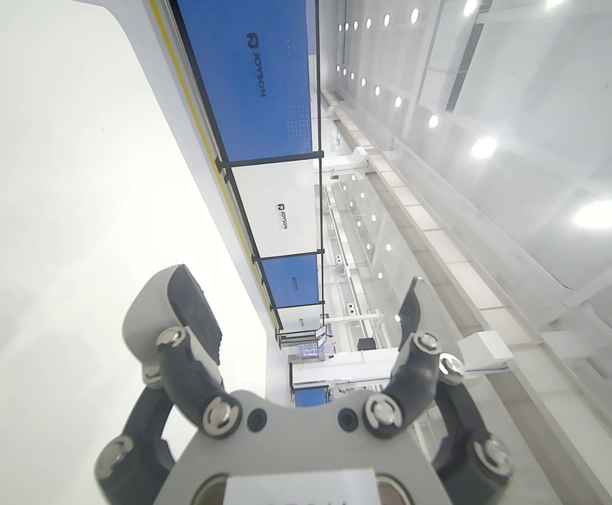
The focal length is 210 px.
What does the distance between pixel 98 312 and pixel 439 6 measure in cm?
496.2

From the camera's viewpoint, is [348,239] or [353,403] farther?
[348,239]

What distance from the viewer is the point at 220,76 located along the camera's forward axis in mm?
1253

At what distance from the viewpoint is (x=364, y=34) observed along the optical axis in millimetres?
4803

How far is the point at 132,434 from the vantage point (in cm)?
6.8

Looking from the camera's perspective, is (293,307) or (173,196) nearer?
(173,196)

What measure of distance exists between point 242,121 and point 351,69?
6302 mm

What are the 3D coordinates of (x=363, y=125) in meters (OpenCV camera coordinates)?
(1.685, -3.364, 5.481)

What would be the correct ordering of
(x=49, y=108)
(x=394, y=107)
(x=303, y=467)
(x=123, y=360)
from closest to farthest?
(x=303, y=467), (x=49, y=108), (x=123, y=360), (x=394, y=107)

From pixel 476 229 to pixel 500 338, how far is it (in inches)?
60.33

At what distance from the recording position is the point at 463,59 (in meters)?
2.788

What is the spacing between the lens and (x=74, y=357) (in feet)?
0.585

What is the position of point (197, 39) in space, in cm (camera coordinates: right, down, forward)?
(-55.5, -118.0, 116.6)

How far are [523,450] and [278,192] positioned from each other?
12.533 ft

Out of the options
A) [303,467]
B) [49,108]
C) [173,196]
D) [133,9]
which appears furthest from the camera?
[133,9]

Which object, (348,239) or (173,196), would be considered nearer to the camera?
(173,196)

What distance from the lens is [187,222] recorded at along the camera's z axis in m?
0.371

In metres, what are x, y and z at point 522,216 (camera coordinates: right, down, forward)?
(2.647, -0.457, 2.508)

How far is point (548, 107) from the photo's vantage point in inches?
81.11

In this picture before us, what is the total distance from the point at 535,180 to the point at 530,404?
2453mm

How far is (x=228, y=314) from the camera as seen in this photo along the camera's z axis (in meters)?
0.554

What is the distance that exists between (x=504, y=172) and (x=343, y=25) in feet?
19.105

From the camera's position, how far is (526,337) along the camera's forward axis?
102.65 inches
